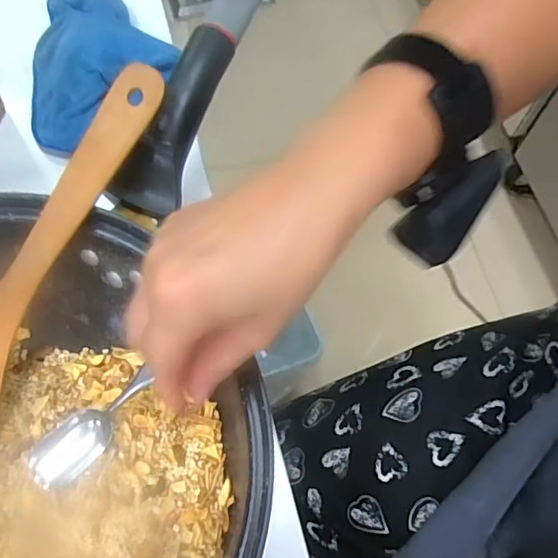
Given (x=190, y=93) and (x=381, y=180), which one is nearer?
(x=381, y=180)

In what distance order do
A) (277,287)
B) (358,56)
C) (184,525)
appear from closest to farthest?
(277,287)
(184,525)
(358,56)

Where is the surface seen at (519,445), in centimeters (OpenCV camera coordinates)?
(15.2, 10.7, 34.0)

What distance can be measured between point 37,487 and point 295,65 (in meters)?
1.799

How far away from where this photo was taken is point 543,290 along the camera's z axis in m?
1.461

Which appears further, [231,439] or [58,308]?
[58,308]

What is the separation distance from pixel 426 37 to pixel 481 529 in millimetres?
292

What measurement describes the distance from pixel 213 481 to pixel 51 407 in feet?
0.426

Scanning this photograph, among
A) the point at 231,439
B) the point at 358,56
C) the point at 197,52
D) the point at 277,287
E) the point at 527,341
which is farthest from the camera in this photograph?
the point at 358,56

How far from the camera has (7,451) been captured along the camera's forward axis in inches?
13.34

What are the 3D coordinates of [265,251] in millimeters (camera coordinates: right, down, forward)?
(-6, -11, 228)

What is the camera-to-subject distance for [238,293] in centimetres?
22.6

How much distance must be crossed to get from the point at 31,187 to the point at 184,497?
0.289m

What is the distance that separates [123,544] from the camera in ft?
0.952

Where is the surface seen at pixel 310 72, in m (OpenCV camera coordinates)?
(0.101, -0.685, 1.909)

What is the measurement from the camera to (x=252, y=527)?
0.262 m

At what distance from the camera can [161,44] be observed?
49.9cm

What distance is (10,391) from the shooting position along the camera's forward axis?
0.364 m

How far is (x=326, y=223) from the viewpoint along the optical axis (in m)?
0.234

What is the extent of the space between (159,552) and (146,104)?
0.852 feet

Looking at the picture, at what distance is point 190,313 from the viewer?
222 millimetres

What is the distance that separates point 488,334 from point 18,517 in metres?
0.372

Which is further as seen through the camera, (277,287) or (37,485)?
(37,485)
